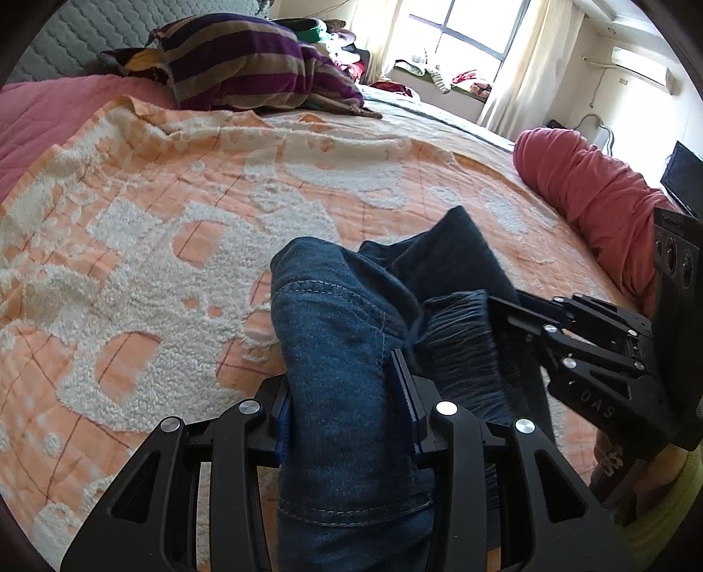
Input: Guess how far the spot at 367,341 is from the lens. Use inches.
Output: The spot at 367,341 has a depth from the camera of 4.5 in.
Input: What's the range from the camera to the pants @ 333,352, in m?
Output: The range from the camera to the pants @ 333,352 is 0.101 m.
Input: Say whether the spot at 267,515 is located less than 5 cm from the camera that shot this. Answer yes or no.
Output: no
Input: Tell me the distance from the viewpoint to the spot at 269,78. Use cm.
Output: The spot at 269,78 lies at roughly 40.1 cm from the camera.
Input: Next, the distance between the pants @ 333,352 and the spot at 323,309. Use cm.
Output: Between the pants @ 333,352 and the spot at 323,309, the distance is 2.0 cm.
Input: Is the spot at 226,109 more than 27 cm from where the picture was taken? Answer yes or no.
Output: yes
